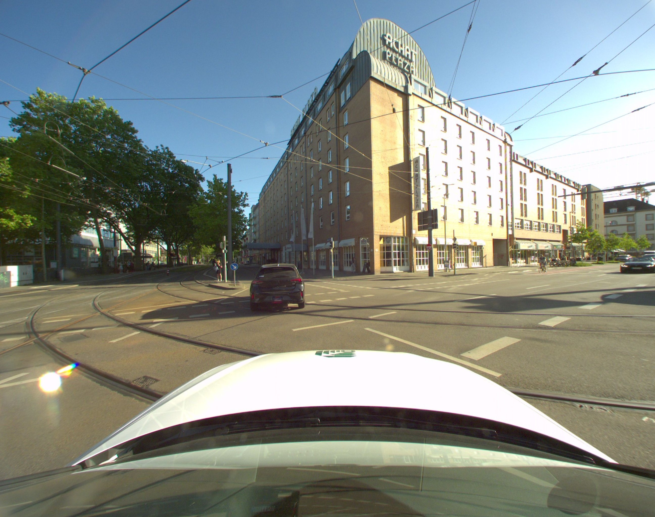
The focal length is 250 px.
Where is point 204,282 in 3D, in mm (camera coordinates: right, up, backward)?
(-9999, -1997, -19188)

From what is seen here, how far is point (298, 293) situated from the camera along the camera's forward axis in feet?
23.7

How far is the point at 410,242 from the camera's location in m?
26.7

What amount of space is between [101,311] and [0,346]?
3.75m

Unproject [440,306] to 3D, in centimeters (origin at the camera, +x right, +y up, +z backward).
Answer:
(341, -152, -770)

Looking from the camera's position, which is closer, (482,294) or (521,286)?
(482,294)

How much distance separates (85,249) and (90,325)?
94.9m

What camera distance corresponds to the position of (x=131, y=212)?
32688mm

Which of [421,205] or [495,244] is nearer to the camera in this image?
[421,205]

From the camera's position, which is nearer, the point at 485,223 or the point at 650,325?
the point at 650,325

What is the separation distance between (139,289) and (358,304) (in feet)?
53.1

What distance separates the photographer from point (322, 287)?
14.6 metres

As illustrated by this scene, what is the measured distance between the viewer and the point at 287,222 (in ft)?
171

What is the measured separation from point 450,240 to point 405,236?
7.34 meters

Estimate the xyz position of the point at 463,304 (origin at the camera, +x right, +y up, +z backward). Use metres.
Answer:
(4.25, -1.51, -7.93)

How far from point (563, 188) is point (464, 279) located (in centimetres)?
5657

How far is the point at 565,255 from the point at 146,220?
79222 millimetres

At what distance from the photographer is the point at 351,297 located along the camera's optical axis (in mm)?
10057

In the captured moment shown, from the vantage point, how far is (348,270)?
28.9 metres

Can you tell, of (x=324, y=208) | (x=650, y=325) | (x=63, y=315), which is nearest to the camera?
(x=650, y=325)

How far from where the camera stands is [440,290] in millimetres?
11841

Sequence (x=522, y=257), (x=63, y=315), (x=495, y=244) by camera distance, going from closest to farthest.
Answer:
(x=63, y=315) < (x=495, y=244) < (x=522, y=257)

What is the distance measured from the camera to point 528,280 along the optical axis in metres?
15.5
